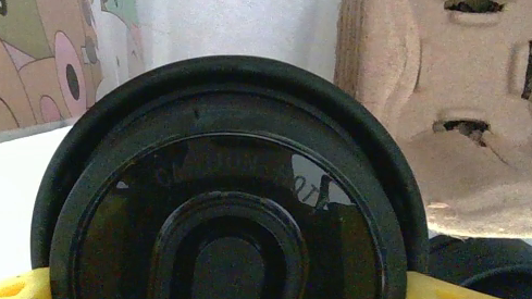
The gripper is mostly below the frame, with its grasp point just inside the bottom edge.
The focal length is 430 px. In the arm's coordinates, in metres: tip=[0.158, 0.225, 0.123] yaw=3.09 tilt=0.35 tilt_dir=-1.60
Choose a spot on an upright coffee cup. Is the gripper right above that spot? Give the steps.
Upright coffee cup: pixel (231, 250)
Where the gripper would land: (229, 294)
Error right in the picture ≈ 0.000 m
Error up in the picture ≈ 0.015 m
Picture right, in the arm's axes = (cos(yaw), sin(yaw)) = (cos(3.09), sin(3.09)) = (-0.999, 0.052)
Picture up, in the arm's axes = (-sin(yaw), cos(yaw)) = (-0.052, -0.999)
Move = error right × picture right + error up × picture up = 0.000 × (-0.999, 0.052) + 0.015 × (-0.052, -0.999) = (-0.001, -0.015) m
New position = tip + move = (0.158, 0.225) + (-0.001, -0.015) = (0.157, 0.210) m
Length of the move = √((-0.001)² + (-0.015)²) = 0.015 m
Lined up (within 0.02 m)? 0.015 < 0.02, so yes
